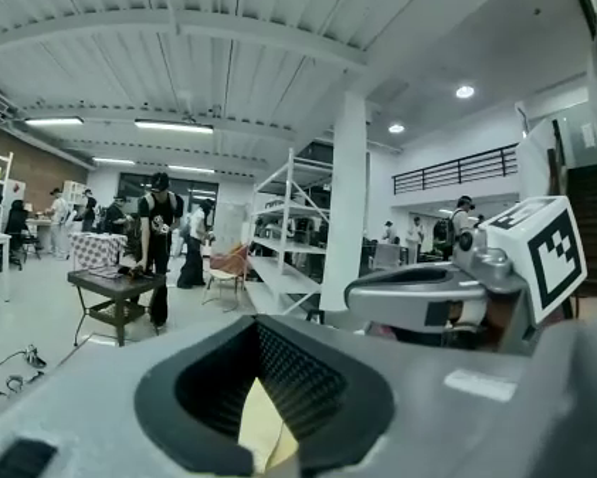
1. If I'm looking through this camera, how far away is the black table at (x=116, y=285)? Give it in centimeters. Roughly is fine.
Approx. 119 cm
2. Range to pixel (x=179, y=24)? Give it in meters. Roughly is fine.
Approx. 0.99 m
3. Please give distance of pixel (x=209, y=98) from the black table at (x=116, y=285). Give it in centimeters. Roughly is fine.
Approx. 264 cm
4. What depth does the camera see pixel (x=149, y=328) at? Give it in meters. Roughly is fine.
Approx. 1.88 m
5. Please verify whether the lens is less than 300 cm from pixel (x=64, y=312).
Yes
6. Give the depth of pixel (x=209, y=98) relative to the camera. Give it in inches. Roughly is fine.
Approx. 95 in
